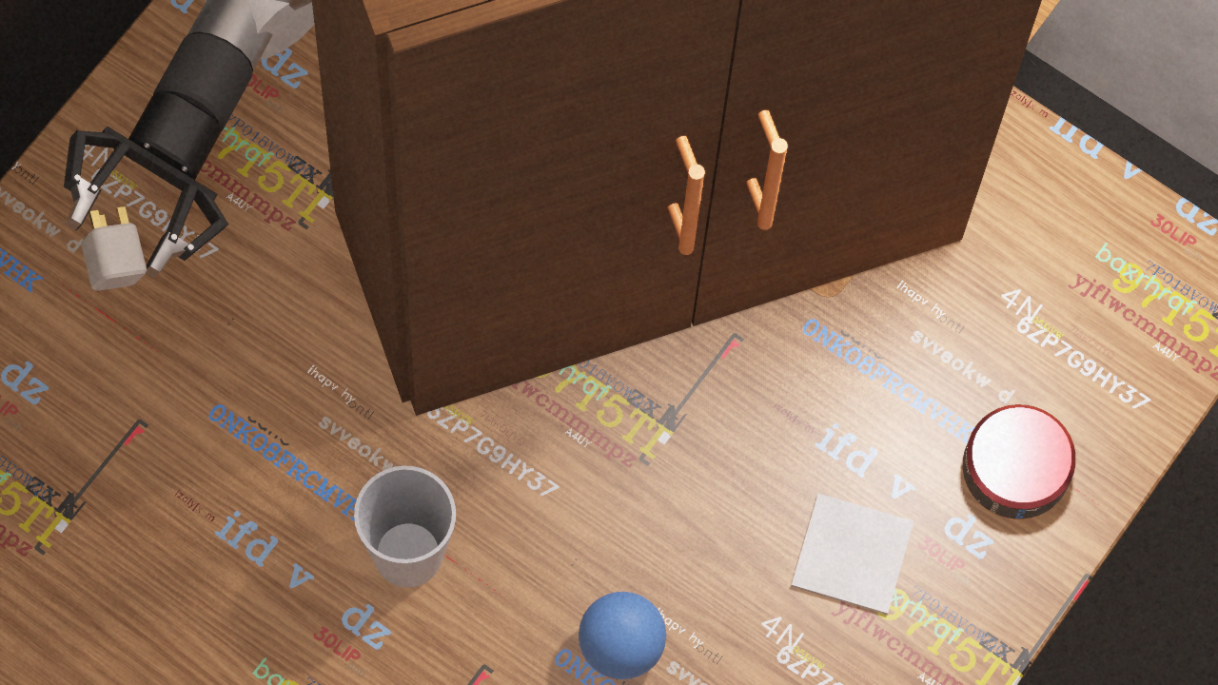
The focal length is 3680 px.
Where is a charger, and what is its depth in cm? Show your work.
Position in the image: (112, 252)
Edges: (84, 254), (139, 241)
Span in pixels = √((139 − 84)² + (254 − 241)²) = 57 px
Actual span ≈ 4.3 cm
Depth = focal length × actual span ÷ span in pixels = 3680 × 4.3 ÷ 57 = 277.6 cm
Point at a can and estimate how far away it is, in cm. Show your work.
Position in the image: (1019, 461)
Edges: (993, 512), (1044, 410)
Span in pixels = √((1044 − 993)² + (512 − 410)²) = 114 px
Actual span ≈ 9.0 cm
Depth = focal length × actual span ÷ span in pixels = 3680 × 9.0 ÷ 114 = 290.5 cm
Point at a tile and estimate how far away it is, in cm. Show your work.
Position in the image: (853, 554)
Edges: (805, 540), (899, 567)
Span in pixels = √((899 − 805)² + (567 − 540)²) = 98 px
Actual span ≈ 7.6 cm
Depth = focal length × actual span ÷ span in pixels = 3680 × 7.6 ÷ 98 = 285.4 cm
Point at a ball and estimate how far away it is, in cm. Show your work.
Position in the image: (622, 636)
Edges: (579, 635), (665, 635)
Span in pixels = 665 − 579 = 86 px
Actual span ≈ 6.5 cm
Depth = focal length × actual span ÷ span in pixels = 3680 × 6.5 ÷ 86 = 278.1 cm
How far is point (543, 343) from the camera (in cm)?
281.6
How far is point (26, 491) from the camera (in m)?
2.844
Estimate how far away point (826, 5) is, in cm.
238.2
